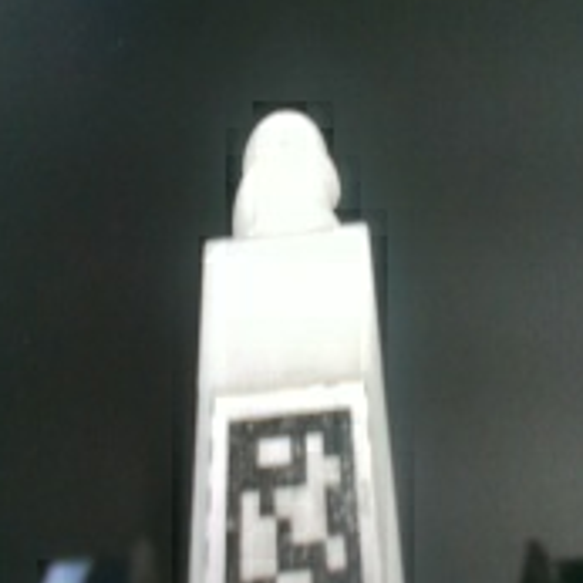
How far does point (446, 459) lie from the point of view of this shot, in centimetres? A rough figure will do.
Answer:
about 11 cm
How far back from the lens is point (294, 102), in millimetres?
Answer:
about 157 mm
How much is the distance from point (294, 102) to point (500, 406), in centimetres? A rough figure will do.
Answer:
about 8 cm
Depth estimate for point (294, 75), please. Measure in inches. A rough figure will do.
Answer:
about 6 in
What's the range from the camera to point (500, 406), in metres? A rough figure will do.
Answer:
about 0.12 m
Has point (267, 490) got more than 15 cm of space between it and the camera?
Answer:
no
